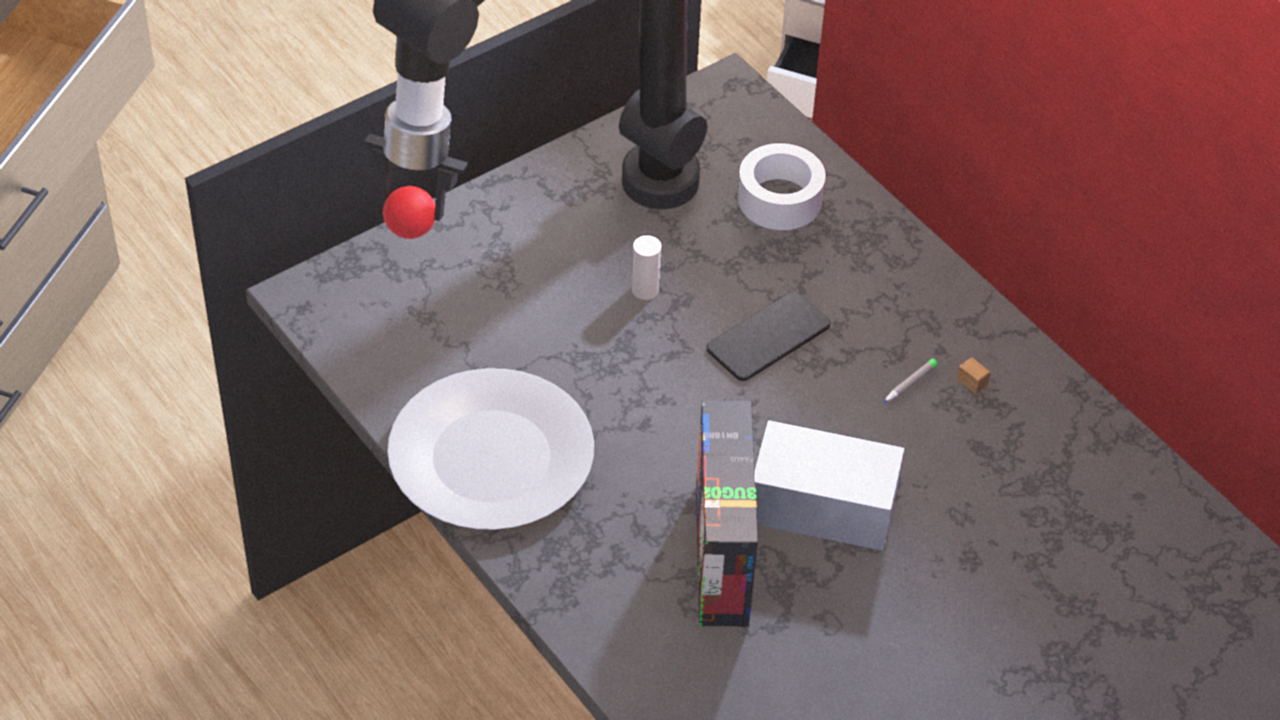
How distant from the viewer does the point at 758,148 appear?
3.194 metres

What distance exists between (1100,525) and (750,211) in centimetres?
62.7

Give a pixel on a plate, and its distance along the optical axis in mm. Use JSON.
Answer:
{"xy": [491, 448], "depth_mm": 2913}

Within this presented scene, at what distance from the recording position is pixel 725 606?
2.729 meters

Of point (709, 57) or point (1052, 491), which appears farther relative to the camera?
point (709, 57)

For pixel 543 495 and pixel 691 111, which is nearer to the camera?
pixel 543 495

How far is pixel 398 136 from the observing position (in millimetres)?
2691

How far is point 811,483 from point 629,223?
1.738 feet

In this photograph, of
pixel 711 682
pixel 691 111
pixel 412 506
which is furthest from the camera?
pixel 412 506

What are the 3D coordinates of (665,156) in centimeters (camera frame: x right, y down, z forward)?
(3.2, -25.7, 310.0)

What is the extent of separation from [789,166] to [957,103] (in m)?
0.265

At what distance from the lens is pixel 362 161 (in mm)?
3200

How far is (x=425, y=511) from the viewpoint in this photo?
9.277ft

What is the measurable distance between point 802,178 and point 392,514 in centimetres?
94.9

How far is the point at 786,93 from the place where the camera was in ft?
14.409

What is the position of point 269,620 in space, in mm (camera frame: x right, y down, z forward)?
(-555, 390, 3681)

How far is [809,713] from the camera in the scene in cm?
268.7

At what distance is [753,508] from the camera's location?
2668 millimetres

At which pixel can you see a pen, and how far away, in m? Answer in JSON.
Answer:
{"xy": [912, 379], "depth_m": 2.993}
